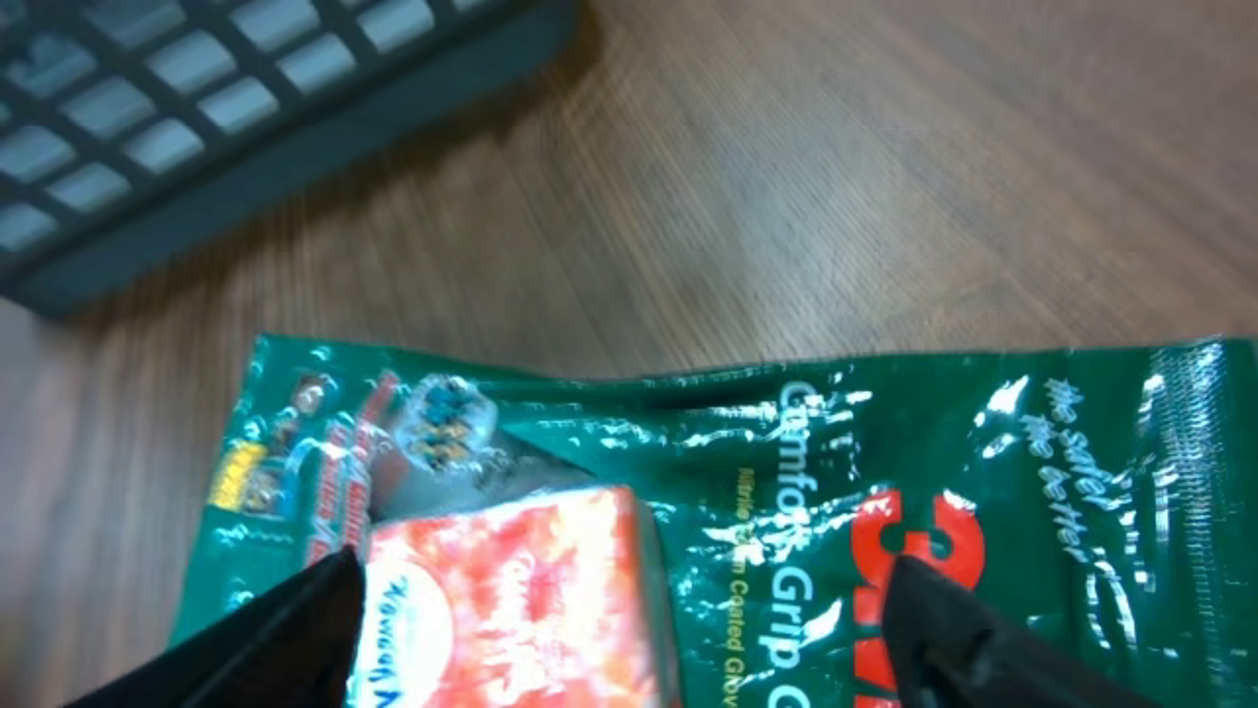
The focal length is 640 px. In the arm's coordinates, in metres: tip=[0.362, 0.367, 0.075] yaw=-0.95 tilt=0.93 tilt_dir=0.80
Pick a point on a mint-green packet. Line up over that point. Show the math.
Mint-green packet: pixel (1050, 469)
Going straight down, the gripper lands at: (692, 627)
Offset right in the picture ≈ 0.092 m
Offset up in the picture ≈ 0.035 m
Picture right, in the arm's axes = (cos(yaw), sin(yaw)) = (cos(-0.95), sin(-0.95)) = (0.582, -0.813)
Picture up, in the arm's axes = (-sin(yaw), cos(yaw)) = (0.813, 0.582)
Move = offset right × picture right + offset up × picture up = 0.092 × (0.582, -0.813) + 0.035 × (0.813, 0.582) = (0.082, -0.054) m
Target = tip + move = (0.362, 0.367) + (0.082, -0.054) = (0.444, 0.313) m
Length of the move = √(0.082² + (-0.054)²) = 0.098 m
Lined up already (within 0.02 m)? 0.098 ≥ 0.02, so no
